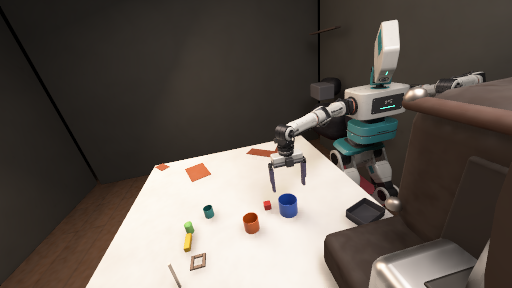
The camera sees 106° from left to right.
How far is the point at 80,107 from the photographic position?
253.5 cm

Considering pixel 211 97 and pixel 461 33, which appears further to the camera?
pixel 211 97

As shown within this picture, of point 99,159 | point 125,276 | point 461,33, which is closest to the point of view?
point 125,276

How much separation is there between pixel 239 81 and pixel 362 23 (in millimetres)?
1577

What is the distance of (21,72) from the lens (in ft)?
7.239

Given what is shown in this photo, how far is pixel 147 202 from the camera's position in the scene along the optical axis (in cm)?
119.3

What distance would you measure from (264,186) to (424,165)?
33.27 inches

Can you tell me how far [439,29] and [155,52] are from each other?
2.745 m

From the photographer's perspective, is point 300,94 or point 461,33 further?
point 300,94

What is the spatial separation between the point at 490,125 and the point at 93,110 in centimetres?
340.4

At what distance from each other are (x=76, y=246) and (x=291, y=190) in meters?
2.277

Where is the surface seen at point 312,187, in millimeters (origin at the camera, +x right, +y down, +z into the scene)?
(320, 247, 1109)

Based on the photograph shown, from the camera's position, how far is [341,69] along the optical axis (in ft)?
7.471

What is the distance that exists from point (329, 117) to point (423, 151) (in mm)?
540

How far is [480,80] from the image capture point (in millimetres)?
872

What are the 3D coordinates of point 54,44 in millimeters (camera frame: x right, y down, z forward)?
(-2310, -1141, 2243)

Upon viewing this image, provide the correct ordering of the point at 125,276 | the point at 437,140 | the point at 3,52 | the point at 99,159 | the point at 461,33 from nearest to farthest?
the point at 437,140, the point at 125,276, the point at 461,33, the point at 3,52, the point at 99,159

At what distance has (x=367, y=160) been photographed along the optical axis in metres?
1.448

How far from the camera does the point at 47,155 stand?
2.310 m

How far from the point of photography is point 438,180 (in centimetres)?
39.7

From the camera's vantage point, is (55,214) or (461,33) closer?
(461,33)

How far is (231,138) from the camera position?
3095mm

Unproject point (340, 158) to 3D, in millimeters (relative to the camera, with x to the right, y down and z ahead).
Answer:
(623, 107, 1443)
